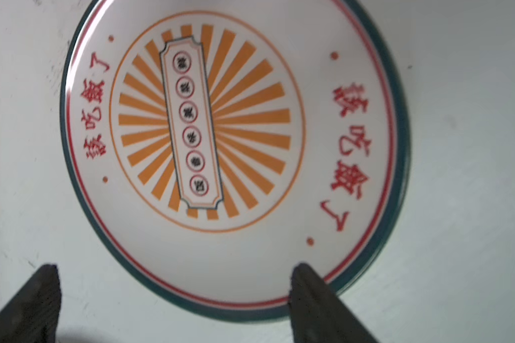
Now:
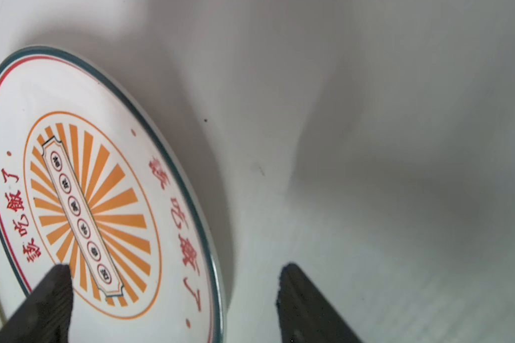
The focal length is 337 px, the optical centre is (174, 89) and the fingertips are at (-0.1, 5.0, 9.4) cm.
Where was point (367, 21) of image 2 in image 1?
out of view
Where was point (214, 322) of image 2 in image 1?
[368, 241]
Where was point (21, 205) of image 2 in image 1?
[98, 97]
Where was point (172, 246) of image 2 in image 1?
[321, 171]
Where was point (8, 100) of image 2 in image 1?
out of view
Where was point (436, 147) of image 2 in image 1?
out of view
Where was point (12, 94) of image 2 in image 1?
out of view
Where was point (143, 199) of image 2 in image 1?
[300, 122]
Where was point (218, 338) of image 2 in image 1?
[366, 255]
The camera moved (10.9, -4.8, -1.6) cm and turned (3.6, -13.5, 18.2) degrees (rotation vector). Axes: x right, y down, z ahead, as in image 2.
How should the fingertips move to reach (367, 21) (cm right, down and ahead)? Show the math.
Match in image 1: out of view, so can't triangulate
Depth by eye ~ 8.9 cm
Right of the camera = (x - centre x) * depth / focal length = (367 - 174) * 8.9 / 337 = 5.1 cm
Down from the camera = (y - centre y) * depth / focal length = (21 - 89) * 8.9 / 337 = -1.8 cm
From the fingertips = (right, down, depth) - fingertips = (5.1, -1.8, 8.9) - (-0.1, 5.0, 9.4) = (5.2, -6.8, -0.5) cm
Between the fingers? no
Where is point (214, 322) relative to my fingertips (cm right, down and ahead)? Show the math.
Match in image 1: (368, 241)
Lens distortion: small
Corrected for the turn = (368, 241) rotated by (-3.6, 13.5, -18.2) degrees = (556, 203)
Parallax in x = 556 - 214 = 342 px
Pixels from centre = 556 - 174 = 382 px
Depth = (focal length * move right - pixels from centre * move ahead) / parallax = (337 * 10.9 - 382 * (-1.6)) / 342 = (3673.3 - (-611.2)) / 342 = 4284.5 / 342 = 12.5 cm
Right of the camera ~ 1.5 cm
Down from the camera ~ 8.1 cm
From the fingertips = (right, down, depth) - fingertips = (1.5, 8.1, 12.5) - (-0.1, 5.0, 9.4) = (1.6, 3.1, 3.1) cm
Between the fingers? no
